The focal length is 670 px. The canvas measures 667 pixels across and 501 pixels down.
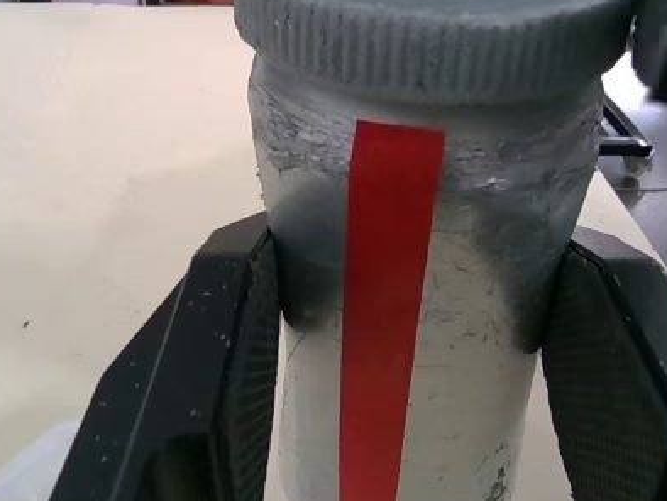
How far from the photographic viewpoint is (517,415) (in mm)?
98

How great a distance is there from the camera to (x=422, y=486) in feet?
0.317

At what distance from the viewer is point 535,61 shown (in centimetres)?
6.0

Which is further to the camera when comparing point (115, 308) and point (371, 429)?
point (115, 308)

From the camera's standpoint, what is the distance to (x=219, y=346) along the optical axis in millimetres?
68

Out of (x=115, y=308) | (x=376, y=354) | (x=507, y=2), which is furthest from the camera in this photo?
(x=115, y=308)

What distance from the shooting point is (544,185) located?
0.231 ft

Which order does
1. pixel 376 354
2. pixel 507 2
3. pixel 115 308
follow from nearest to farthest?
pixel 507 2 → pixel 376 354 → pixel 115 308

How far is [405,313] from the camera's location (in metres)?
0.079

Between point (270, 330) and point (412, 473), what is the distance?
3.0cm

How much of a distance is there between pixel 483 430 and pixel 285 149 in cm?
4.8

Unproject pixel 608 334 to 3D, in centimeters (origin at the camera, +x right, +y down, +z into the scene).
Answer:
(3.0, 0.9, 7.2)

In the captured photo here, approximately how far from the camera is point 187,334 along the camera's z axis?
7.0cm

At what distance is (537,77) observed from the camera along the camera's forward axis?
0.061m

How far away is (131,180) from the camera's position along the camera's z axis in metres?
0.401

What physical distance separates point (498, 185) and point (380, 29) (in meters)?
0.021

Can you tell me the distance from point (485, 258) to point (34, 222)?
34.3 cm

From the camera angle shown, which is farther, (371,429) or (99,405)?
(371,429)

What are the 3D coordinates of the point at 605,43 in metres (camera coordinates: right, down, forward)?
(0.027, -0.020, 0.063)

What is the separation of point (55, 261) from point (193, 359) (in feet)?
0.992

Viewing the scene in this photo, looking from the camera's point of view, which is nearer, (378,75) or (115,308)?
(378,75)

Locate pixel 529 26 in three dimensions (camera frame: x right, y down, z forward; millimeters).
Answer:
(18, -20, 58)

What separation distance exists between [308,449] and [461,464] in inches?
0.88
